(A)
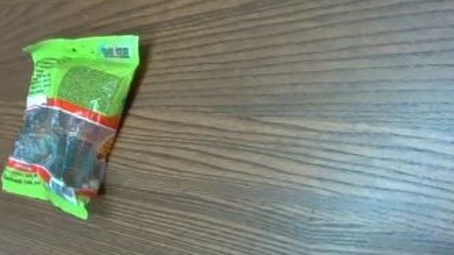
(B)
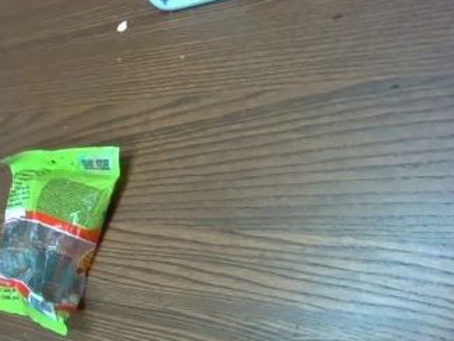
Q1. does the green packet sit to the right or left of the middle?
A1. left

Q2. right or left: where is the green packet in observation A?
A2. left

